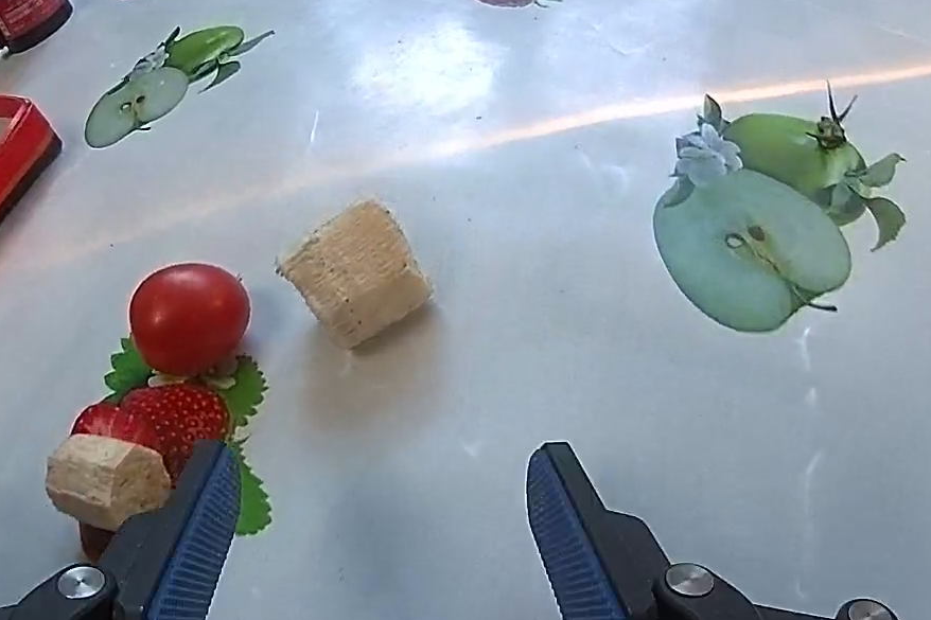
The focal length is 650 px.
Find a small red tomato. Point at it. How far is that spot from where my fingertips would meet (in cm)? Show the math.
Where the fingertips would meet: at (384, 466), depth ~ 12.9 cm
Small red tomato: at (189, 315), depth ~ 16.9 cm
Forward = object depth - fingertip depth = 16.9 - 12.9 = 4.0 cm
Right of the fingertips ~ -5.2 cm
Down from the fingertips ~ -2.9 cm
Total distance = sqrt(forward**2 + right**2 + down**2) = sqrt(4.0**2 + (-5.2)**2 + (-2.9)**2) = 7.2 cm
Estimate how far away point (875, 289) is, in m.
0.143
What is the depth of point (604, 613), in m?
0.075
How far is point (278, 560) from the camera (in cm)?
14.7
